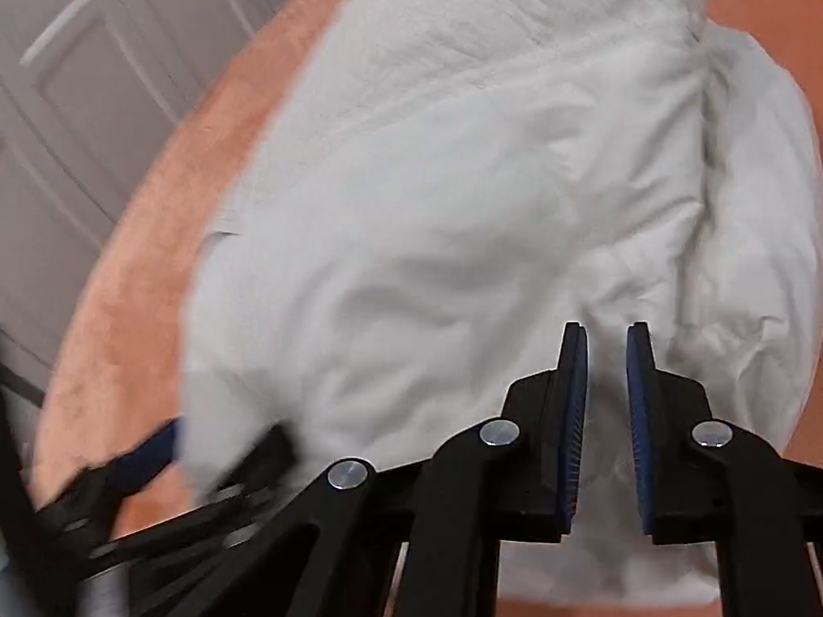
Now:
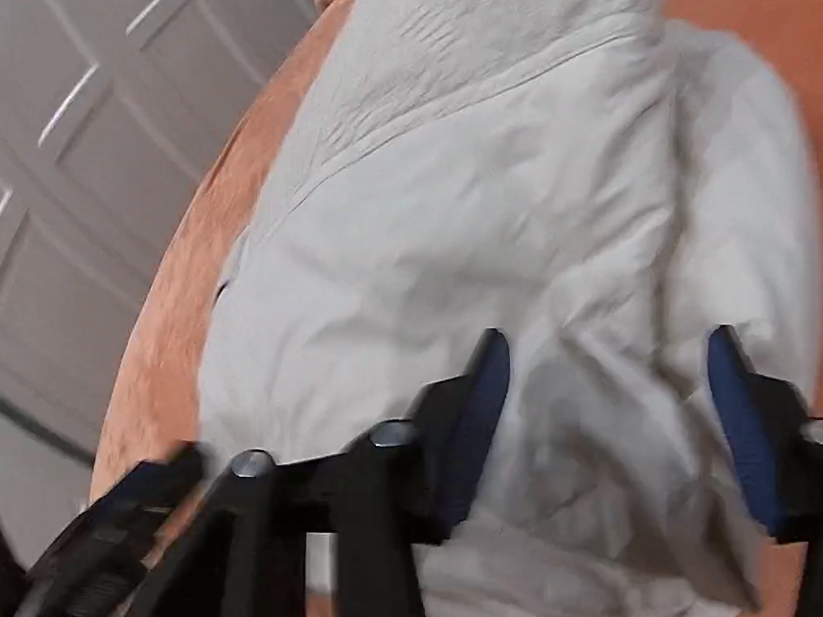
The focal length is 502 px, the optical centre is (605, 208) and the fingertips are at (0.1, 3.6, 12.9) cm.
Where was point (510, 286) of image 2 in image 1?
[536, 264]
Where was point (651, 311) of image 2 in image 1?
[675, 298]
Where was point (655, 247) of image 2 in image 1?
[685, 237]
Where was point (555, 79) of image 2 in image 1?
[601, 63]
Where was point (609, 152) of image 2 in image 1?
[651, 140]
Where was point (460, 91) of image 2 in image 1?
[500, 63]
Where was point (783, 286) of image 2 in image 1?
[798, 287]
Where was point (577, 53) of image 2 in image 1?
[625, 40]
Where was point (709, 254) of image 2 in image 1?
[731, 249]
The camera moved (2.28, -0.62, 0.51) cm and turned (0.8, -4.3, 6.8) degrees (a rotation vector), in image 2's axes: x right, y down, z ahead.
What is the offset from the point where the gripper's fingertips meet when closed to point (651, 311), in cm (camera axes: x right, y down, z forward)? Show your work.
Same point in image 1: (675, 298)
Lens distortion: small
With the camera's turn undone = (675, 298) rotated by (-0.8, 4.3, -6.8) degrees = (725, 295)
Disparity in x = 725 - 651 = 74 px
Pixels from centre = 725 - 605 = 120 px
Depth = (focal length * move right - pixels from centre * move ahead) / disparity = (502 * 2.28 - 120 * 0.51) / 74 = (1144.56 - 61.2) / 74 = 1083.36 / 74 = 14.6 cm
Right of the camera = (x - centre x) * depth / focal length = (651 - 605) * 14.6 / 502 = 1.3 cm
Down from the camera = (y - centre y) * depth / focal length = (311 - 208) * 14.6 / 502 = 3.0 cm
From the fingertips = (right, down, depth) - fingertips = (1.3, 3.0, 14.6) - (0.1, 3.6, 12.9) = (1.2, -0.6, 1.7) cm
Would closing now pinch that exact spot? no
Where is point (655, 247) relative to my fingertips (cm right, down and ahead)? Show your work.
Same point in image 1: (685, 237)
Lens distortion: small
With the camera's turn undone = (685, 237) rotated by (-0.8, 4.3, -6.8) degrees = (728, 232)
Disparity in x = 728 - 655 = 73 px
Pixels from centre = 728 - 605 = 123 px
Depth = (focal length * move right - pixels from centre * move ahead) / disparity = (502 * 2.28 - 123 * 0.51) / 73 = (1144.56 - 62.73) / 73 = 1081.83 / 73 = 14.8 cm
Right of the camera = (x - centre x) * depth / focal length = (655 - 605) * 14.8 / 502 = 1.5 cm
Down from the camera = (y - centre y) * depth / focal length = (247 - 208) * 14.8 / 502 = 1.1 cm
From the fingertips = (right, down, depth) - fingertips = (1.5, 1.1, 14.8) - (0.1, 3.6, 12.9) = (1.4, -2.5, 1.9) cm
Would closing now pinch that exact spot? no
